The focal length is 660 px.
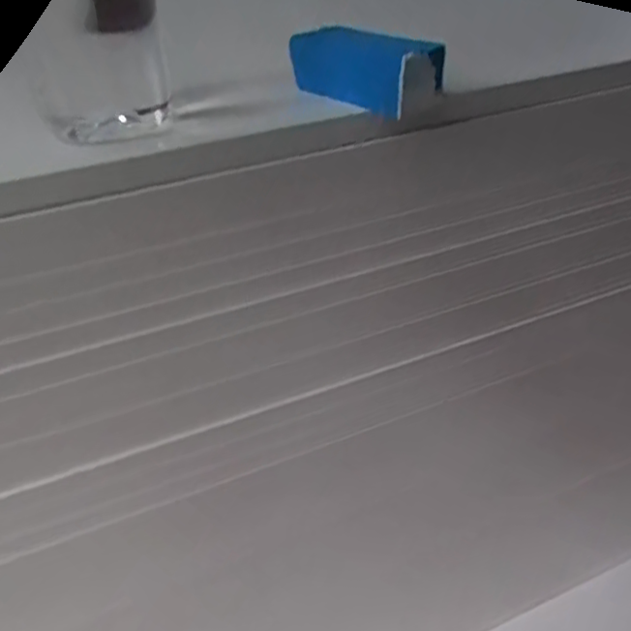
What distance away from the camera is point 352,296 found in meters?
0.327

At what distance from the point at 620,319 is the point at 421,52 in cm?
26.6

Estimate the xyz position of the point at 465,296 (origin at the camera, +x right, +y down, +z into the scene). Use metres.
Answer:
(0.081, -0.010, 0.361)

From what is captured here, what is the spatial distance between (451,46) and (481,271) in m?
0.117

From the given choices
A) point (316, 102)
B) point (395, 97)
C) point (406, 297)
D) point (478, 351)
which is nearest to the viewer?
point (395, 97)

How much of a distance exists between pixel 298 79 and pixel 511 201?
122mm

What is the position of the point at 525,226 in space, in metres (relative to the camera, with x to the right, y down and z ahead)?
(0.111, -0.047, 0.351)

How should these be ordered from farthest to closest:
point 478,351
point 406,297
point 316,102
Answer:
1. point 478,351
2. point 406,297
3. point 316,102

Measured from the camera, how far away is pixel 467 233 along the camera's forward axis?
34.1 centimetres

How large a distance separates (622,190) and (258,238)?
0.212m

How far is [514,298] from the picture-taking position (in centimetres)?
37.6

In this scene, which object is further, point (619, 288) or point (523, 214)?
point (619, 288)

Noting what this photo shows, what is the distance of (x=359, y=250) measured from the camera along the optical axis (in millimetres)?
323

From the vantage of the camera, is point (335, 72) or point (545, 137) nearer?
point (335, 72)

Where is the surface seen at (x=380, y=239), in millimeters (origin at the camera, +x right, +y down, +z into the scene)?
(32, -37, 326)

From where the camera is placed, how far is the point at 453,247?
1.121 ft

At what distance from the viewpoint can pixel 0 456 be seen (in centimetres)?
29.5

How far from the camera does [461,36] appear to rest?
32.5 centimetres

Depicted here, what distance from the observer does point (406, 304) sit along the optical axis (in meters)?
0.345

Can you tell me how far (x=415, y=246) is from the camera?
1.096ft

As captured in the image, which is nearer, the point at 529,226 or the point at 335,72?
the point at 335,72

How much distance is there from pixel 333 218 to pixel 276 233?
2.9 cm

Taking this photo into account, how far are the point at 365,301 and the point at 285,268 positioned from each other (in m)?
0.046
